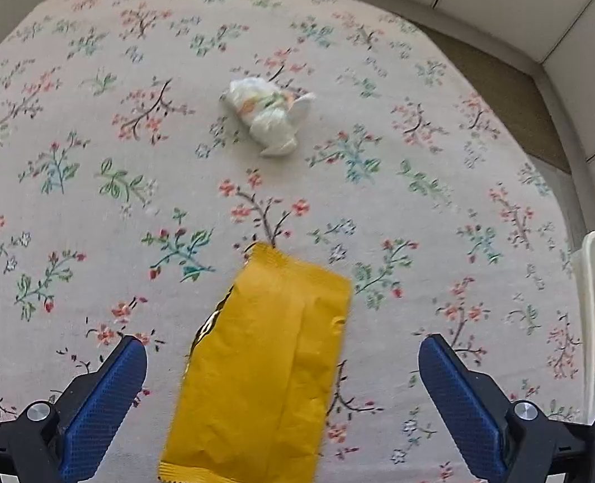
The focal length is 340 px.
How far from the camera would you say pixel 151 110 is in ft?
0.677

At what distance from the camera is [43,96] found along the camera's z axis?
7.77 inches

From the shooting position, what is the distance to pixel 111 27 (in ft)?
0.755

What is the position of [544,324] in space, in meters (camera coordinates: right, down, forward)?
(0.189, 0.062, 0.208)

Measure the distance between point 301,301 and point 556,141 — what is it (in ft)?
3.192

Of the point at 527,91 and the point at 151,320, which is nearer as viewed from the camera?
the point at 151,320

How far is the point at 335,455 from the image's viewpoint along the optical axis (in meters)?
0.154

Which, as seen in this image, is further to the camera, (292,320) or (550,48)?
(550,48)

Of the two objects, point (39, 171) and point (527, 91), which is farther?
point (527, 91)

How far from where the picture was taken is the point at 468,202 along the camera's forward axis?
0.234 meters

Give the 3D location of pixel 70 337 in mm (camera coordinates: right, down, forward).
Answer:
(-121, 51, 150)

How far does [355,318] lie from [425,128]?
165mm

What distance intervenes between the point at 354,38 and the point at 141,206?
236mm

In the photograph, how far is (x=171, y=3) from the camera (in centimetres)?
24.7

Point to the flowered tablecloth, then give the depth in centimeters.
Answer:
[4,227], 16.1 centimeters

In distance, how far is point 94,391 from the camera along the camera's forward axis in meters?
0.073

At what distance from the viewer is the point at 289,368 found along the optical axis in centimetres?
15.2

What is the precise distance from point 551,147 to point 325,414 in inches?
37.08
